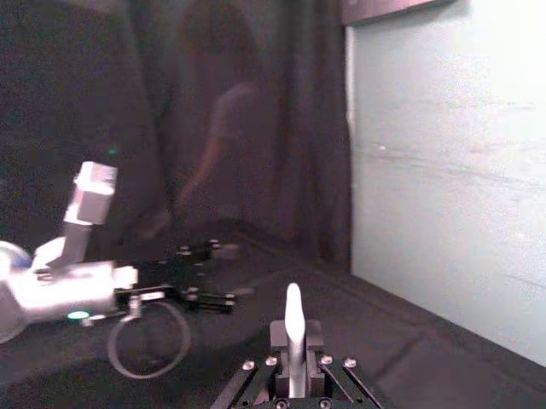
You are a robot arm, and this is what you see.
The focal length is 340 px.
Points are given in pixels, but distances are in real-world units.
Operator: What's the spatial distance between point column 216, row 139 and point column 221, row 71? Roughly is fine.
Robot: 6 inches
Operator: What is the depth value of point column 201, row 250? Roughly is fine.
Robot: 17 inches
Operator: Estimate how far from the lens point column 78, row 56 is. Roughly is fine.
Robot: 26 inches
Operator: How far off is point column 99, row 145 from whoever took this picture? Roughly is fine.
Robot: 28 inches
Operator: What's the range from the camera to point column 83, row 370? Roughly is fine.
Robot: 17 inches
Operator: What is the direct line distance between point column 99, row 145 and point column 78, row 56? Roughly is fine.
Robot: 7 inches
